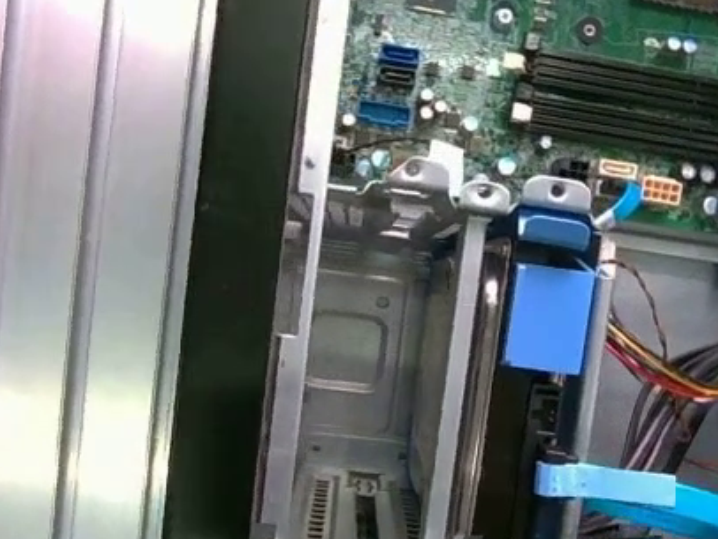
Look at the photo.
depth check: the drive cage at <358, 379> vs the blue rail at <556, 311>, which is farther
the drive cage

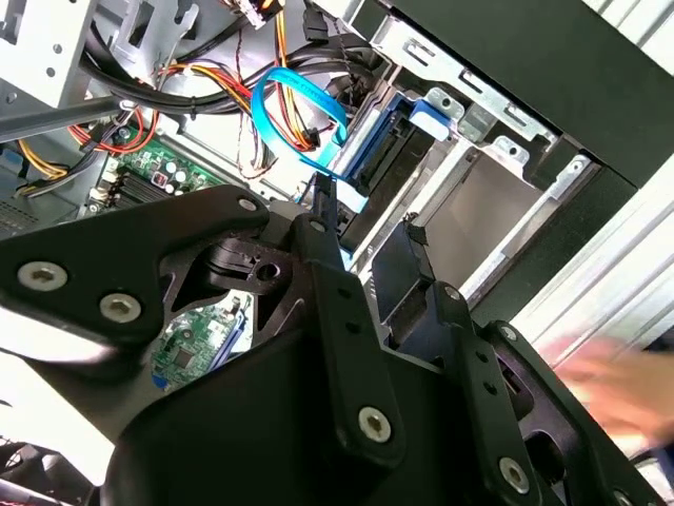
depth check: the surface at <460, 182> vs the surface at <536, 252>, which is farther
the surface at <460, 182>

